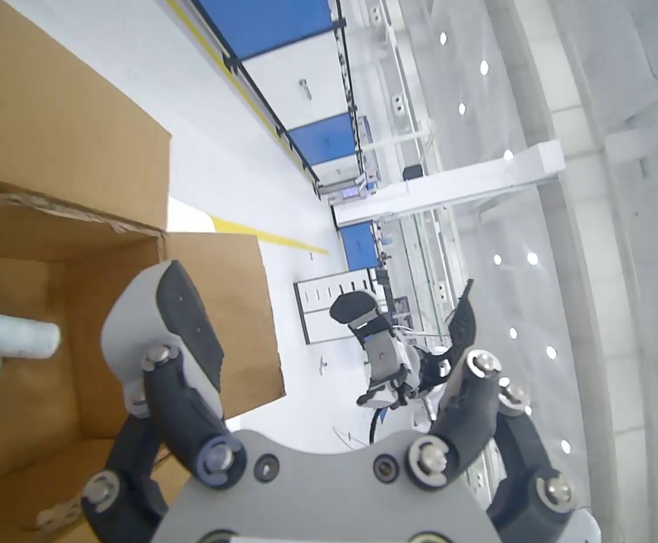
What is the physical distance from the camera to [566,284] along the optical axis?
445.4 centimetres

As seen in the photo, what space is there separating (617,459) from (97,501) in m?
6.706

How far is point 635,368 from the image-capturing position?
3895 millimetres

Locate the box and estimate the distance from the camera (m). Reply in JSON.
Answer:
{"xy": [30, 103], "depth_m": 0.183}

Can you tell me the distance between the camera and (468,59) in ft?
15.927

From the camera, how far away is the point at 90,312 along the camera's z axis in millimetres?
325

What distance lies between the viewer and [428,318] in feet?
21.377

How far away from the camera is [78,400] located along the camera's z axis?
12.79 inches

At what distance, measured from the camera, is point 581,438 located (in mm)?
4682

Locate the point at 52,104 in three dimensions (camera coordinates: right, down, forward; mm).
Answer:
(-210, -127, 197)

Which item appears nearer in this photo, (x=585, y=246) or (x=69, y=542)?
(x=69, y=542)

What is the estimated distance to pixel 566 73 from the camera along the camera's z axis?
3.620m

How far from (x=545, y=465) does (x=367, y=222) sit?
6.061 metres

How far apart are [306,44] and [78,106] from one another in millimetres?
2917

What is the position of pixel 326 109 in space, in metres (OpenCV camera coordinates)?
(-0.037, -1.969, 3.393)

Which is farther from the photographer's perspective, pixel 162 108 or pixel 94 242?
pixel 162 108

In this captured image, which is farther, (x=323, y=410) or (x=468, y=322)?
(x=323, y=410)

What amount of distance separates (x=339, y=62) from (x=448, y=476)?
132.52 inches
